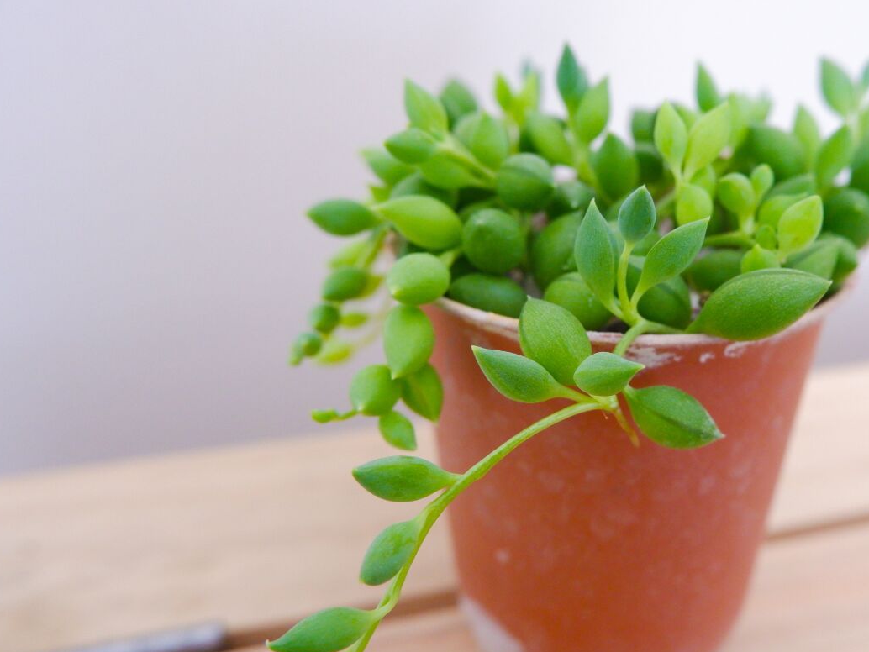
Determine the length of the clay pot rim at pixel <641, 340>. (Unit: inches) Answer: 2.4in
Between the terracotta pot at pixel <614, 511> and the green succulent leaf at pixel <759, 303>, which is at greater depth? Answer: The terracotta pot
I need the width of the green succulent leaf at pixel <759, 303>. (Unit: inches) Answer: 0.4in
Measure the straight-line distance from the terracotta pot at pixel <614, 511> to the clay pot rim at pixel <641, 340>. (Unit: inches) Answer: 1.4in
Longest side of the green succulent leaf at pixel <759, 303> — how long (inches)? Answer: 0.8in
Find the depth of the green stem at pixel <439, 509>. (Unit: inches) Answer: 5.5in
